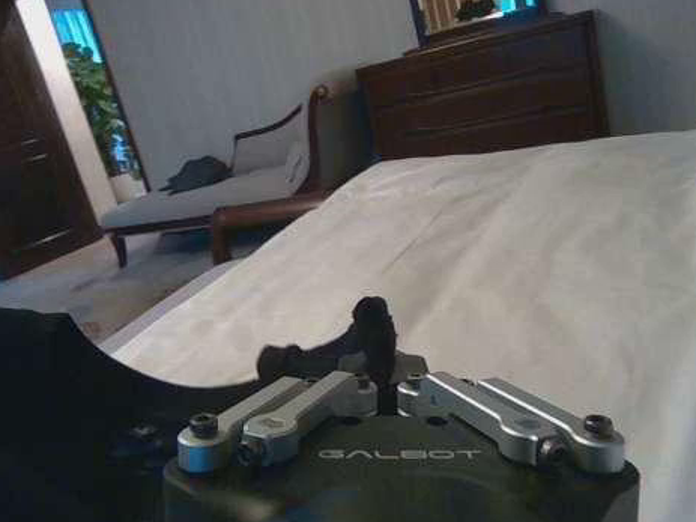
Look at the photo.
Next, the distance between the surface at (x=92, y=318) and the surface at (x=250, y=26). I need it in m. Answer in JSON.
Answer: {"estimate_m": 1.97}
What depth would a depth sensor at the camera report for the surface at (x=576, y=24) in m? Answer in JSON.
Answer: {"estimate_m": 2.47}
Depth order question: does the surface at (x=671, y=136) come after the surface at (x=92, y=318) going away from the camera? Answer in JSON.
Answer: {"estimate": false}
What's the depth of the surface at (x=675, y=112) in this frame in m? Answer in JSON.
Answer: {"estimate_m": 2.86}
